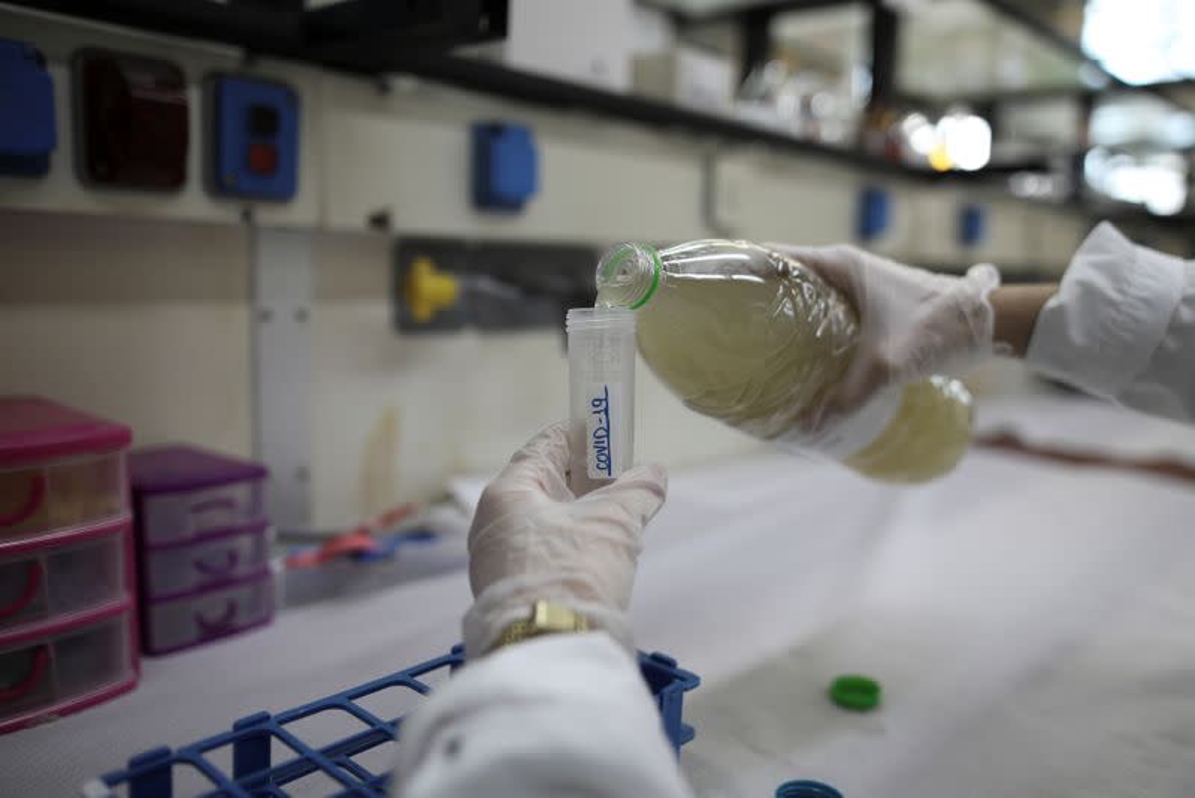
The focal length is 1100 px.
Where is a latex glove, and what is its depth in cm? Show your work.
Pixel: (554, 541)
Edge pixels: (465, 622), (659, 466)
Size in the image = sqrt((659 - 465)**2 + (622 - 466)**2) = 249 px
Real size ~ 12.2 cm
Depth = focal length * real size / size in the image = 1100 * 12.2 / 249 = 53.9 cm
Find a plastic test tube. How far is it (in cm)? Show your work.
Pixel: (601, 395)
Edge pixels: (598, 486), (602, 308)
Size in the image = sqrt((602 - 598)**2 + (486 - 308)**2) = 178 px
Real size ~ 9.7 cm
Depth = focal length * real size / size in the image = 1100 * 9.7 / 178 = 59.9 cm
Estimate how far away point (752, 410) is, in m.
0.756
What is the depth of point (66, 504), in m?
0.670
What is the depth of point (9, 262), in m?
0.792
